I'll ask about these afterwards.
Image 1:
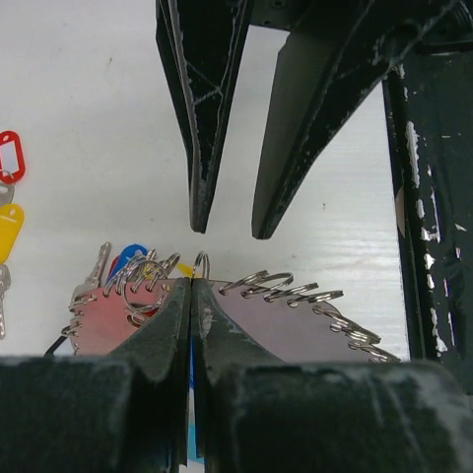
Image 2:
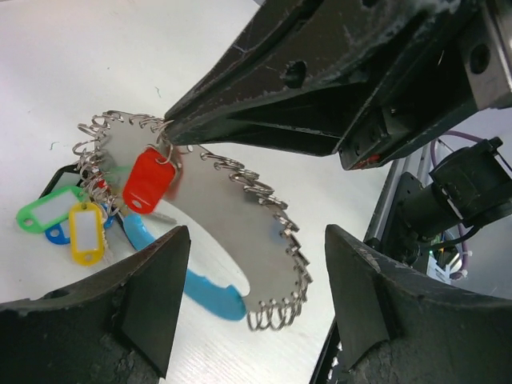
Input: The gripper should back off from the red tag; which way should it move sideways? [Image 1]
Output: right
